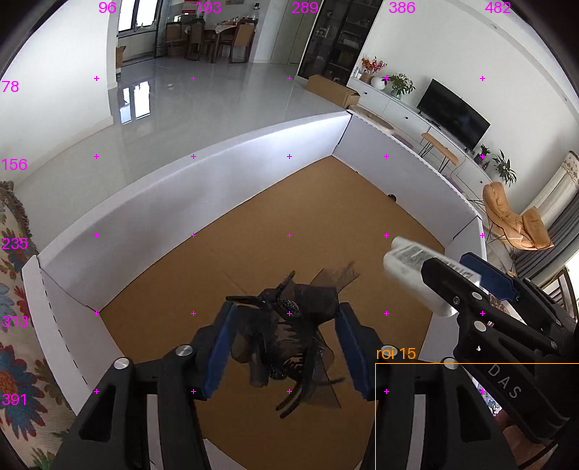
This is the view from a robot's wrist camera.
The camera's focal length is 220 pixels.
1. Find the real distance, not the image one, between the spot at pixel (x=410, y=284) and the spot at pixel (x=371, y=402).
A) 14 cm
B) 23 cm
A)
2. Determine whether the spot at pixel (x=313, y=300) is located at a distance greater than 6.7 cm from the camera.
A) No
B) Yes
B)
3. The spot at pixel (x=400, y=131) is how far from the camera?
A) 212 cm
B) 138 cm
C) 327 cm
A)
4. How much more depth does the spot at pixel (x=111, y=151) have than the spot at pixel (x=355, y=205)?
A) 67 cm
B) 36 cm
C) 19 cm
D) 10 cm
A)
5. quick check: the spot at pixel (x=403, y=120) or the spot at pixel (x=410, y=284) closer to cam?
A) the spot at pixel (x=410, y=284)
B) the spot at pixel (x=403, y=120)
A)
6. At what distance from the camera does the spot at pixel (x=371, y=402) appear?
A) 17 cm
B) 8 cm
A)
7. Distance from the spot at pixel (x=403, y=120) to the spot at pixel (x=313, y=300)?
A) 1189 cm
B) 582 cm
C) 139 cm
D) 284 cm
D)
